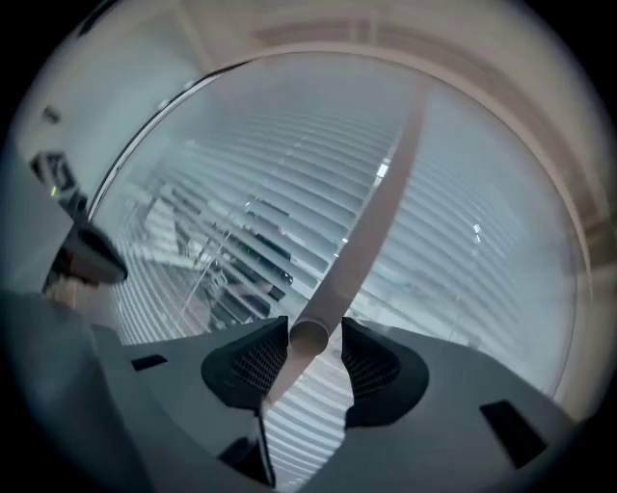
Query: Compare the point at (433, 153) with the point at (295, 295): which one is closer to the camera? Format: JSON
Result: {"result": "point at (295, 295)"}
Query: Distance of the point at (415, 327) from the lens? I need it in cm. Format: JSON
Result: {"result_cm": 12.3}
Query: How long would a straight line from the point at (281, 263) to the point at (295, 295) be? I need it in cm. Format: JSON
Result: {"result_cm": 4.0}
